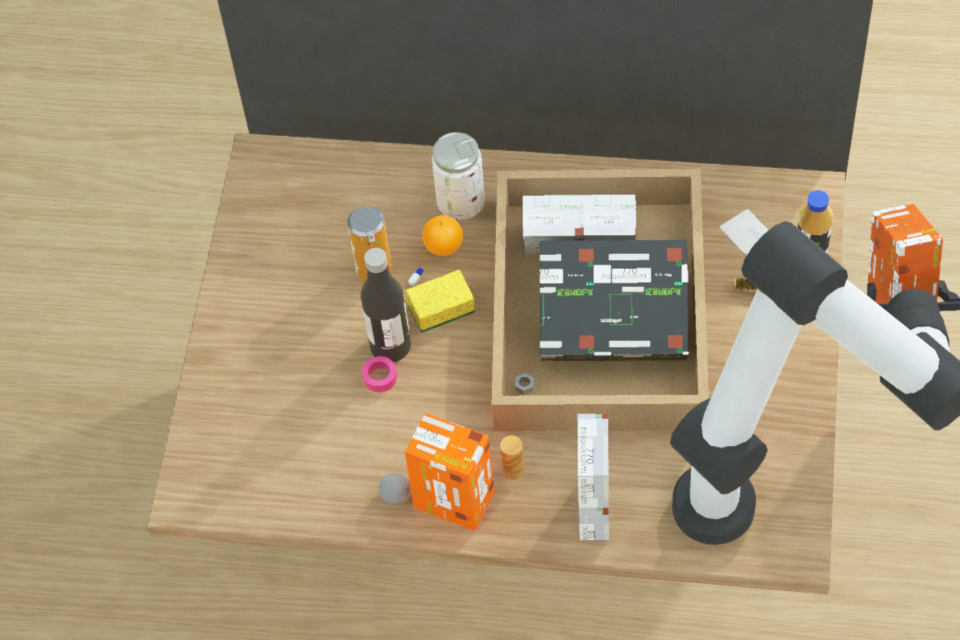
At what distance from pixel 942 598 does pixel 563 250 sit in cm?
109.7

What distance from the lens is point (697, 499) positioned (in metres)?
2.882

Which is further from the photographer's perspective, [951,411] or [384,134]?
[384,134]

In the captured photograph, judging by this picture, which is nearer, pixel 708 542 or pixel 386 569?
pixel 708 542

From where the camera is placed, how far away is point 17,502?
12.748 ft

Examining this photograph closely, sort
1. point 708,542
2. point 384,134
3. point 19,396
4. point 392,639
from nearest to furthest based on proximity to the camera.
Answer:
1. point 708,542
2. point 384,134
3. point 392,639
4. point 19,396

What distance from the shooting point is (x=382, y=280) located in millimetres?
2951

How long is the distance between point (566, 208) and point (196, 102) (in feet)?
4.811

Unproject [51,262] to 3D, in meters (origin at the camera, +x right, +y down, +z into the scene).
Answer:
(-0.832, -0.112, 4.163)

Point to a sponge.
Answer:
(440, 301)

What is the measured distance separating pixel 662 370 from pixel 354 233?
0.483m

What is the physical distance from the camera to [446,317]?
3.122m

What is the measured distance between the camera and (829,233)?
3.101 m

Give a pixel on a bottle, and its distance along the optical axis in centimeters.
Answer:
(817, 219), 306.4 centimeters

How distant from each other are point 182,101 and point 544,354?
1582 mm

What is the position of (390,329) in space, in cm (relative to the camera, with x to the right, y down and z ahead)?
(-12.7, 1.3, 303.1)

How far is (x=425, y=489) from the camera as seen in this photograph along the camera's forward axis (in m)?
2.910

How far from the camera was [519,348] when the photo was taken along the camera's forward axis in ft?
10.182

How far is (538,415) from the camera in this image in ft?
9.829
